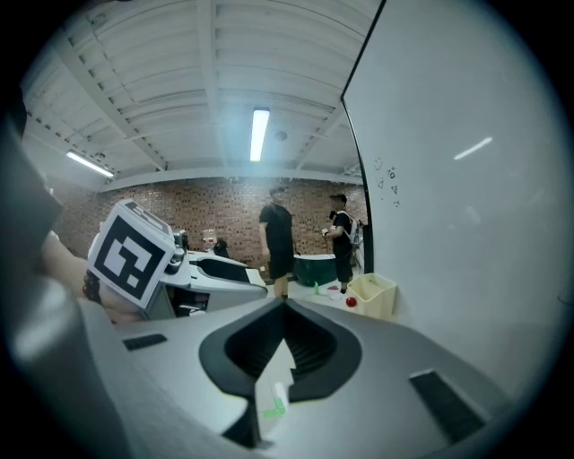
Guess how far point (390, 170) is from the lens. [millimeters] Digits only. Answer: 297
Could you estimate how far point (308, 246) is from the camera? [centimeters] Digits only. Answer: 319.9
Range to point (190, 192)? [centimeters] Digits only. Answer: 258.1
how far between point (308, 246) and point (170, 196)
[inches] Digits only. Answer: 133.4
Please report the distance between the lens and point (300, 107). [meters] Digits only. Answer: 1.630
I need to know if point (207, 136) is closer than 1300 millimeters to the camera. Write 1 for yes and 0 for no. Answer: 0
